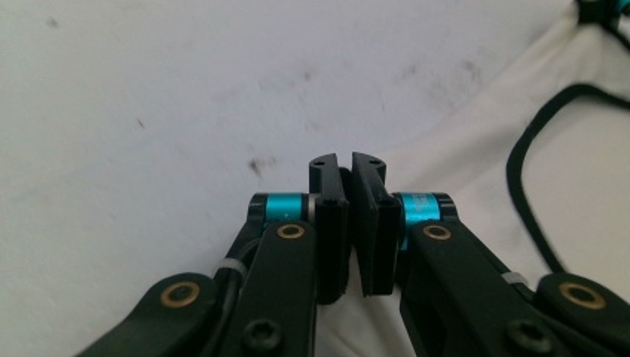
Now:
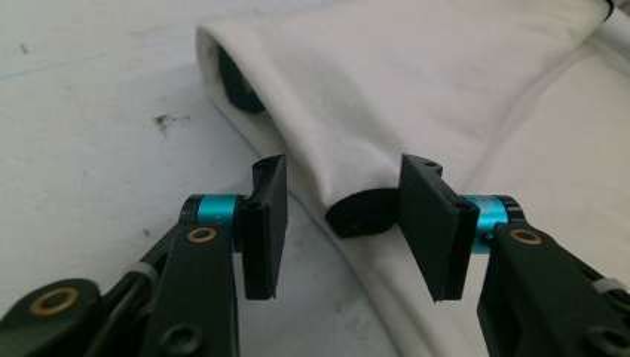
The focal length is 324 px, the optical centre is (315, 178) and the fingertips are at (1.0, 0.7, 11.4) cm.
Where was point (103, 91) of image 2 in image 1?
[203, 147]
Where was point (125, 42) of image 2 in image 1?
[210, 105]
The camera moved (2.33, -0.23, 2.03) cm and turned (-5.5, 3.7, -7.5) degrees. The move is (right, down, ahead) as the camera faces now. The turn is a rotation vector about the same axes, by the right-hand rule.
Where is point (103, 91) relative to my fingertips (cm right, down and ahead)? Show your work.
In image 1: (203, 147)
Lens distortion: small
Corrected for the turn = (203, 147) rotated by (5.5, -3.7, 7.5) degrees = (184, 98)
Shift in x = 184 - 103 = 81 px
Pixels from centre = 184 - 315 = -131 px
Depth = (focal length * move right - pixels from centre * move ahead) / shift = (324 * 2.33 - (-131) * 2.03) / 81 = (754.92 - (-265.93)) / 81 = 1020.85 / 81 = 12.6 cm
Right of the camera = (x - centre x) * depth / focal length = (103 - 315) * 12.6 / 324 = -8.2 cm
Down from the camera = (y - centre y) * depth / focal length = (91 - 178) * 12.6 / 324 = -3.4 cm
Offset = (right, down, depth) - fingertips = (-8.2, -3.4, 12.6) - (1.0, 0.7, 11.4) = (-9.2, -4.1, 1.2) cm
Between the fingers? no
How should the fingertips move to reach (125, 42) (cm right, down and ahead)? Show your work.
In image 1: (210, 105)
Lens distortion: small
Corrected for the turn = (210, 105) rotated by (5.5, -3.7, 7.5) degrees = (196, 54)
Shift in x = 196 - 125 = 71 px
Pixels from centre = 196 - 315 = -119 px
Depth = (focal length * move right - pixels from centre * move ahead) / shift = (324 * 2.33 - (-119) * 2.03) / 71 = (754.92 - (-241.57)) / 71 = 996.49 / 71 = 14.0 cm
Right of the camera ≈ -8.3 cm
Down from the camera ≈ -6.0 cm
Offset = (right, down, depth) - fingertips = (-8.3, -6.0, 14.0) - (1.0, 0.7, 11.4) = (-9.3, -6.7, 2.6) cm
Between the fingers? no
